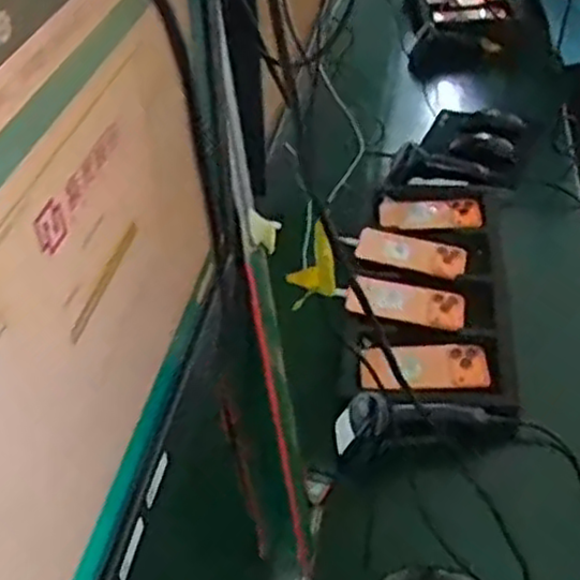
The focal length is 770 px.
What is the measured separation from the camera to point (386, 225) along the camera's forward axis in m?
1.280

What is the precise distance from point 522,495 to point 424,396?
172mm

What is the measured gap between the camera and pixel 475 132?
1.446m

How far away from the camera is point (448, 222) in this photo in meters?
1.275

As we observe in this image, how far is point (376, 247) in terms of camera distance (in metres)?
1.187

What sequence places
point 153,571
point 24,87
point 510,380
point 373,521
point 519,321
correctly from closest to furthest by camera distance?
point 24,87 → point 153,571 → point 373,521 → point 510,380 → point 519,321

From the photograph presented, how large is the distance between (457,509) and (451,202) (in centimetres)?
59.3

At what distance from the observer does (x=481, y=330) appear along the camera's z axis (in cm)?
109.2

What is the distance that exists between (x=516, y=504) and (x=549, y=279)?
1.459 ft

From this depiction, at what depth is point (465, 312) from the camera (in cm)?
112.1

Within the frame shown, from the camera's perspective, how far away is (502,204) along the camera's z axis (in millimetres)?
1270

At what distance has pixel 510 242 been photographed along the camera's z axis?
1.225 meters

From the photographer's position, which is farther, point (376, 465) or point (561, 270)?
point (561, 270)

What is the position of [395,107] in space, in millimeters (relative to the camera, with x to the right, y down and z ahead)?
(206, -357, 1503)

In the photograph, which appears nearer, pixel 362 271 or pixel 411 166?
pixel 362 271

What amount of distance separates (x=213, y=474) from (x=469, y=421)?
32.9cm

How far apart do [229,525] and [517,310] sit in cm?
57.7

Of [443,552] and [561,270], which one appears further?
[561,270]

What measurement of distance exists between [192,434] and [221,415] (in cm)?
3.6

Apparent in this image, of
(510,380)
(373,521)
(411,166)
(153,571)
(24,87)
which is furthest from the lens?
(411,166)

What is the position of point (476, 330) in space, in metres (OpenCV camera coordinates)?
(0.263, 0.057, 1.091)

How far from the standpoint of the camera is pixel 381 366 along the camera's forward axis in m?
0.992

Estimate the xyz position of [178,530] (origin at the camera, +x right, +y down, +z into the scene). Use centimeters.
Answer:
(-11.3, 24.4, 78.7)
